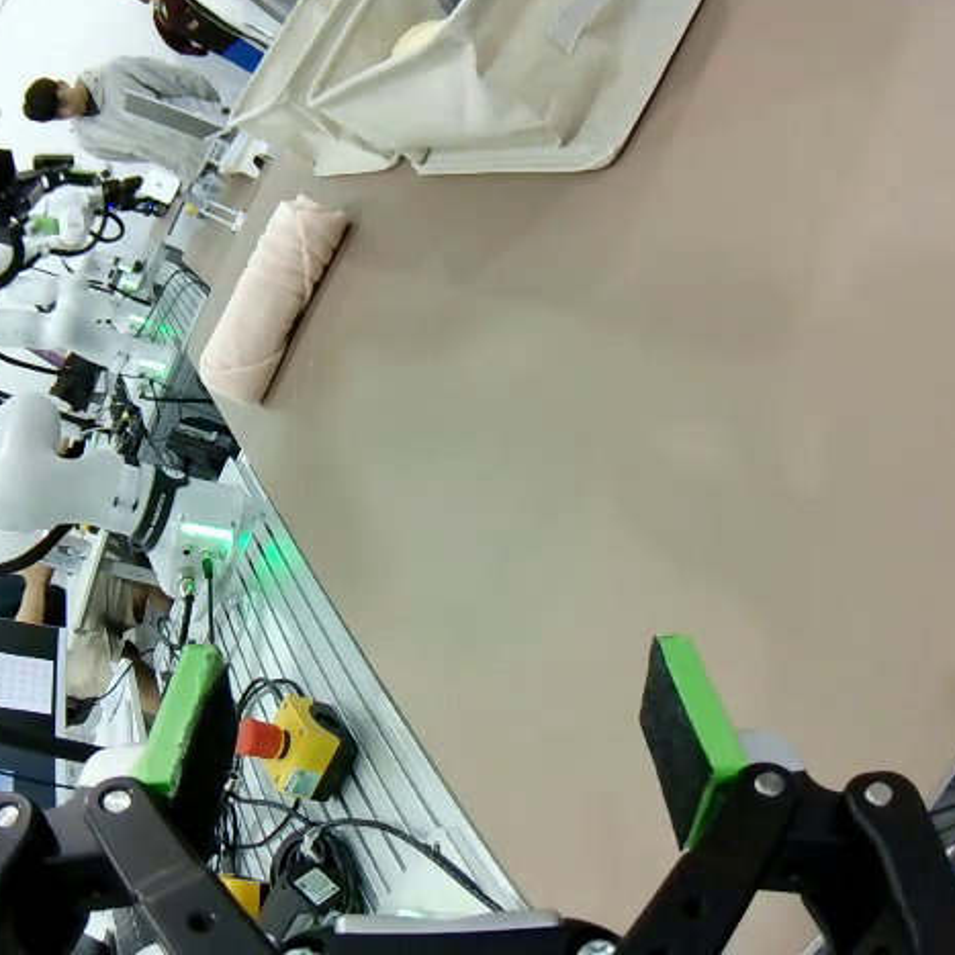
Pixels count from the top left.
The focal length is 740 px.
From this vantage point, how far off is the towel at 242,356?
Approx. 28.0 in
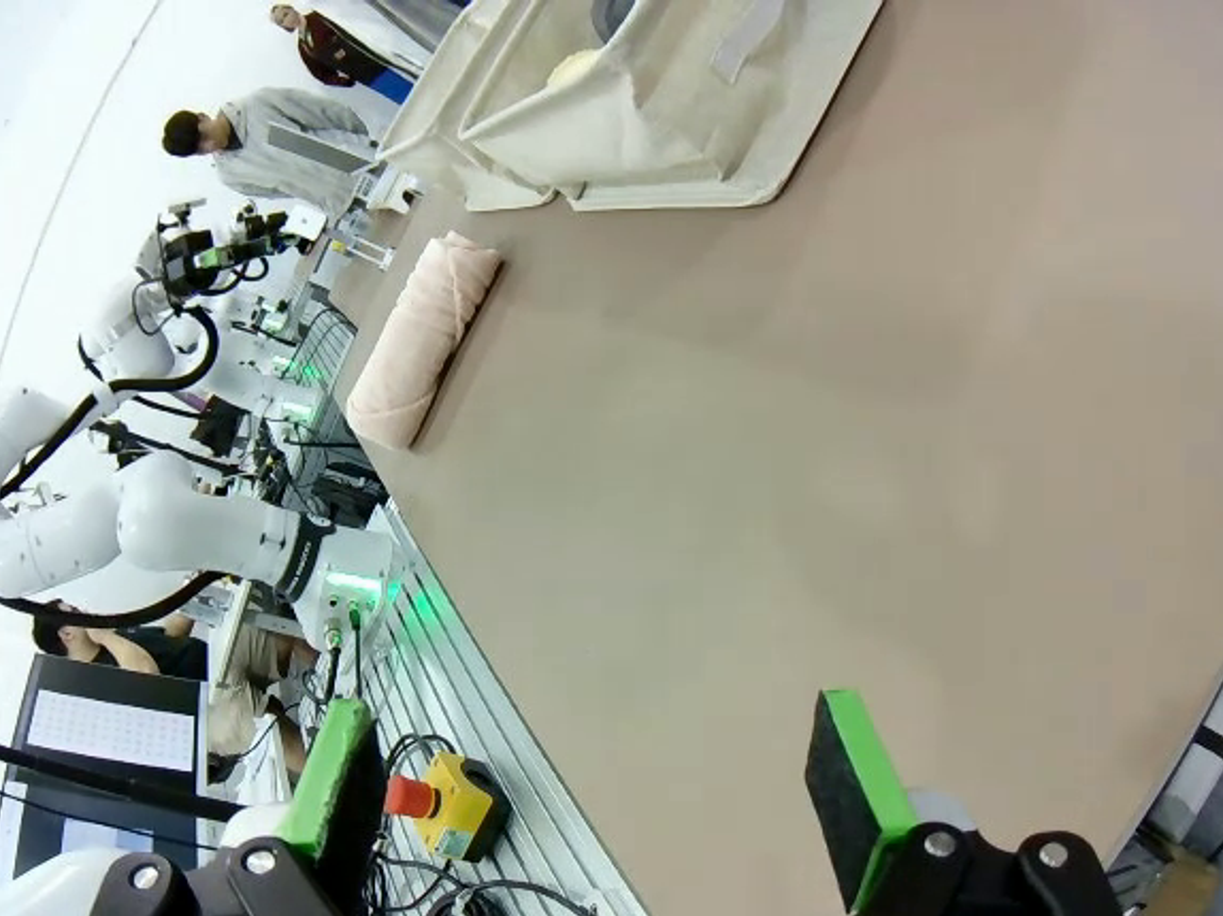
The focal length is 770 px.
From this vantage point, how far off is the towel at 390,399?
Approx. 28.0 in
